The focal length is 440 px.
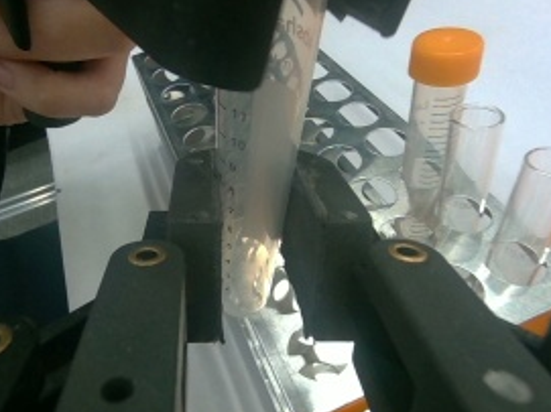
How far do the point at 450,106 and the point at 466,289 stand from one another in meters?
0.10

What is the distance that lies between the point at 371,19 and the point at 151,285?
55 mm

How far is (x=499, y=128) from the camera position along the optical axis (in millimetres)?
140

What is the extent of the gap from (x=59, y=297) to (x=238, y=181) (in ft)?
0.87

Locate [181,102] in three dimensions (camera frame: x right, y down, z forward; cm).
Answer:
(-5.0, -5.6, 23.1)

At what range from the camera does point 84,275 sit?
0.817 feet

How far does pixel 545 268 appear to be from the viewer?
0.496 ft

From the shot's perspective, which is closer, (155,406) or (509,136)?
(155,406)

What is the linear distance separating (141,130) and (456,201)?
249mm

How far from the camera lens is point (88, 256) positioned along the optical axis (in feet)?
0.85

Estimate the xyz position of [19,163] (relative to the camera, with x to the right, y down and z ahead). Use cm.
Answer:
(-75.8, -12.6, 121.9)

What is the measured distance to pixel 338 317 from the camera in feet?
0.28

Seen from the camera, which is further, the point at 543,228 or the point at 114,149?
the point at 114,149

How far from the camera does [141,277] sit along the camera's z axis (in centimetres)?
6.5

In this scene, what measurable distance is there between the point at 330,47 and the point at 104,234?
25.3 centimetres

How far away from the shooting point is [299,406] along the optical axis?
125 millimetres

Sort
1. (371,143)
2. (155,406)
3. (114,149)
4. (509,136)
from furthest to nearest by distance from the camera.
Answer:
(114,149) → (509,136) → (371,143) → (155,406)

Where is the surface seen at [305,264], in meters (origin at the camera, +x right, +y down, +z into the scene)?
(0.005, 0.011, 0.086)

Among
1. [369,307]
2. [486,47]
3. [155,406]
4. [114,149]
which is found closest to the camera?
[155,406]

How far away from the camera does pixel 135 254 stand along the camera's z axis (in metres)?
0.07

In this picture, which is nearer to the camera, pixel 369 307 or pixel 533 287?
pixel 369 307

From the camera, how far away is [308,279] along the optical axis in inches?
3.36

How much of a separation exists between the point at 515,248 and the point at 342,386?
2.69 inches
